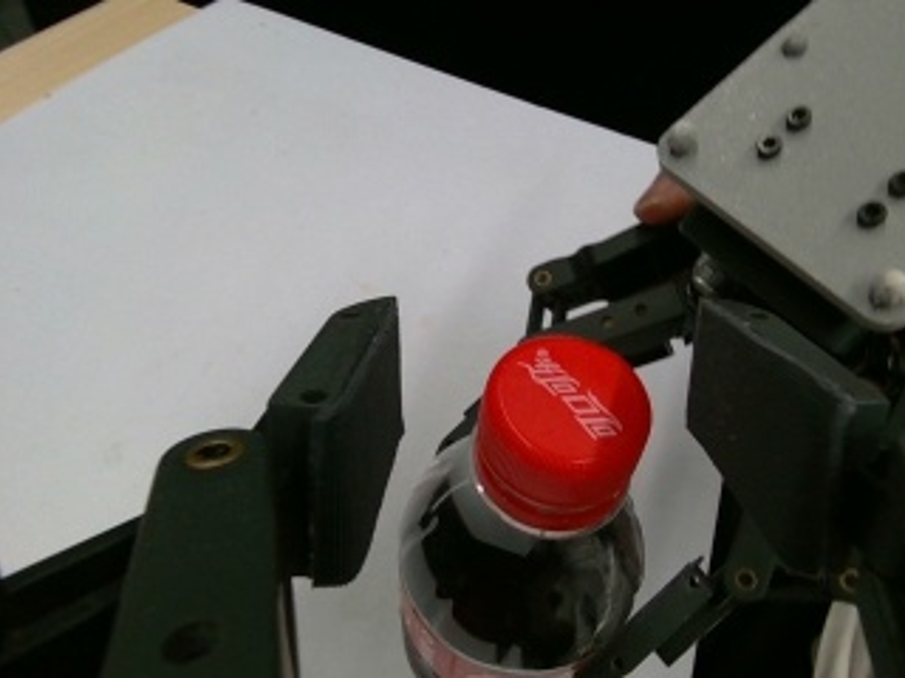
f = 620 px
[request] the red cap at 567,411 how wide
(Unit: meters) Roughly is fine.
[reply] 0.03 m
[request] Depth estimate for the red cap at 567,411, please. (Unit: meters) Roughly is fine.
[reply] 0.12 m
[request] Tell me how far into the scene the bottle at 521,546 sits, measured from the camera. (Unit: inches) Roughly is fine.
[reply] 5 in
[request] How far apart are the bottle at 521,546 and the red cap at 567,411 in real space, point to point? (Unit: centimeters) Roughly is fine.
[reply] 4 cm
